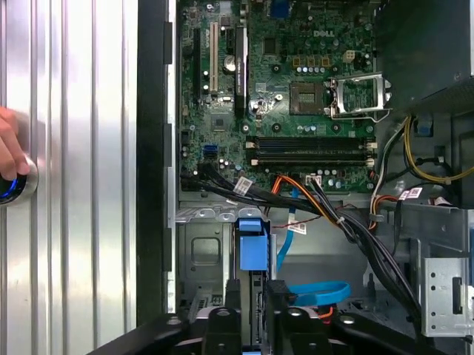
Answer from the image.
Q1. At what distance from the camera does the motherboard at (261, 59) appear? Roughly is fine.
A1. The depth is 37 centimetres.

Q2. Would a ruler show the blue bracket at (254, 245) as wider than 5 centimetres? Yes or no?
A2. no

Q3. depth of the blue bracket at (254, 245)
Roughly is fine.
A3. Roughly 23 centimetres.

